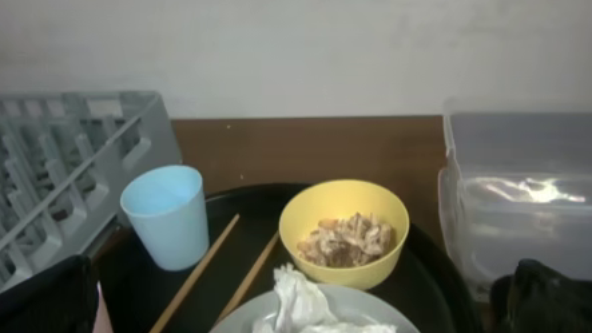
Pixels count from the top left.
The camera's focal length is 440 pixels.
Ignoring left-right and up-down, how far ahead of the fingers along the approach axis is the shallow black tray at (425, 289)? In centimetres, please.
21.3 centimetres

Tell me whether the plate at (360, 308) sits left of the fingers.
no

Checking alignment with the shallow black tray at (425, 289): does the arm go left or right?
right

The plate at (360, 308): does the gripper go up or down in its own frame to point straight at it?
down

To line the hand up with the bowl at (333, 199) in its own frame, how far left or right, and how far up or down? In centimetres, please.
3.2 centimetres to the right, 19.4 centimetres down

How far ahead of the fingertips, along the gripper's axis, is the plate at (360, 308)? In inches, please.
7.5 inches

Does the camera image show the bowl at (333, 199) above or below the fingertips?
above

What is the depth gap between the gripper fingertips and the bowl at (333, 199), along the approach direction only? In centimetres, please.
30.9 centimetres

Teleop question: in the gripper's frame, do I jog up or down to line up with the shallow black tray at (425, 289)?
down

